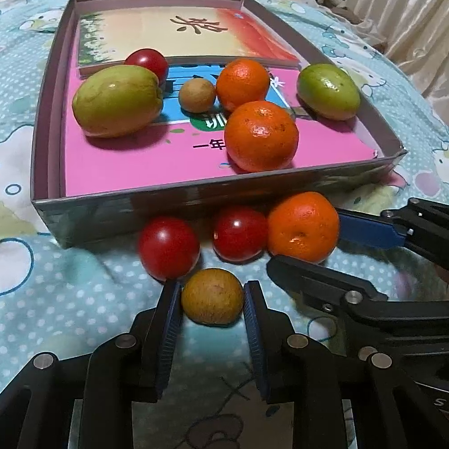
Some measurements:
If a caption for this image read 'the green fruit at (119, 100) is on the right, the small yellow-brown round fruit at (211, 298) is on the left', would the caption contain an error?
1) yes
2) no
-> 1
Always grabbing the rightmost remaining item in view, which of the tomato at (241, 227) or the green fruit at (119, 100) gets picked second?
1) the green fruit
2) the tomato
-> 1
